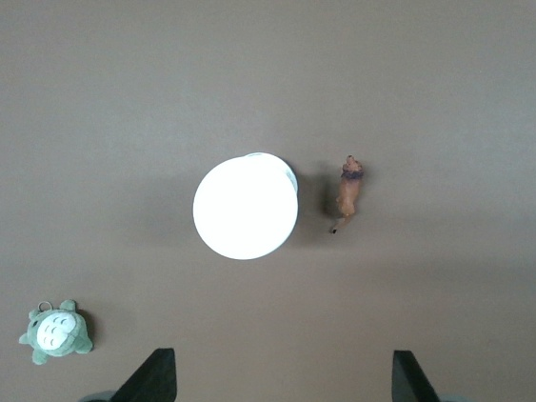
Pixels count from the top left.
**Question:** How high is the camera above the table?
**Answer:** 62.9 cm.

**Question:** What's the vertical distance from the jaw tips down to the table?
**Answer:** 47.7 cm.

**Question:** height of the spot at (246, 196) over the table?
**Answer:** 22.5 cm.

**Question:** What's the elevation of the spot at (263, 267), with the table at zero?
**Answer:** 0.0 cm.

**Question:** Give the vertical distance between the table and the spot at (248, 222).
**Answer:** 23.0 cm.

